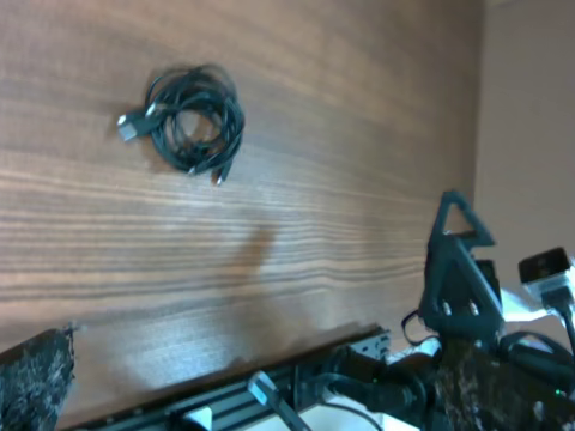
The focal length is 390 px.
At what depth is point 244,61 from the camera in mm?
440

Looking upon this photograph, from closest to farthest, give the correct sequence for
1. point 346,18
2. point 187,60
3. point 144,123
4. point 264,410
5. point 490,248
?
1. point 144,123
2. point 187,60
3. point 264,410
4. point 346,18
5. point 490,248

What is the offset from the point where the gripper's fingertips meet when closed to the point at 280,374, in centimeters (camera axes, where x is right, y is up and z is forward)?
(-0.1, -16.3, 38.6)

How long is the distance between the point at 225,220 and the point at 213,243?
0.029 meters

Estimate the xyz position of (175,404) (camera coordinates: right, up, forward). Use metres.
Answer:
(-0.111, -0.187, 0.376)

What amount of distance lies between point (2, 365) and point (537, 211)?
97.8 centimetres

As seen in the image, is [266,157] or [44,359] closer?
[44,359]

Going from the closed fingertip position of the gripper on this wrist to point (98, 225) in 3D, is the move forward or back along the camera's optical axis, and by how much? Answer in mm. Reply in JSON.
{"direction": "forward", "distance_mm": 236}

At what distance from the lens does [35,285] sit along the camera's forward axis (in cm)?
29.8

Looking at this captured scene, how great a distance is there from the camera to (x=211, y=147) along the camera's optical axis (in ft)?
1.330

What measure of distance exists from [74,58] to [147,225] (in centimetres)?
15.7

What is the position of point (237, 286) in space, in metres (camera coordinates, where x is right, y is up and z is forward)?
(-0.058, -0.083, 0.449)

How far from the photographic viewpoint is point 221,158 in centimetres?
40.8

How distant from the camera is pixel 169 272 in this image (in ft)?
1.258

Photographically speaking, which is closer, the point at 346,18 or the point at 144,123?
the point at 144,123

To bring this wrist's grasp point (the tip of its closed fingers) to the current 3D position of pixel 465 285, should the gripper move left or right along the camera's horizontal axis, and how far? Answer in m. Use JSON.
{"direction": "right", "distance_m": 0.158}

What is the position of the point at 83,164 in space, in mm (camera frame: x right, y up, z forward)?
(-175, 44, 320)

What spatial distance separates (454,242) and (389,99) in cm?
39.7

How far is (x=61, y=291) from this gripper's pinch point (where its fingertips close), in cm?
28.5

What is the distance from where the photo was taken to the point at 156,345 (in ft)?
1.240

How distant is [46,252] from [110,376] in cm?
13.1

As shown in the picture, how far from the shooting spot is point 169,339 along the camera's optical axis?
1.271 ft

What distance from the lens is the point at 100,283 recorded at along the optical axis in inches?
13.18

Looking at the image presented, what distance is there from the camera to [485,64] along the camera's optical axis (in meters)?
0.925

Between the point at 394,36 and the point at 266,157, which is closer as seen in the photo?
the point at 266,157

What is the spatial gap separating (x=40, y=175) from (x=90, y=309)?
0.401 feet

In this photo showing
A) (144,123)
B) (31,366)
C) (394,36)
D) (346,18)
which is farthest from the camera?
(394,36)
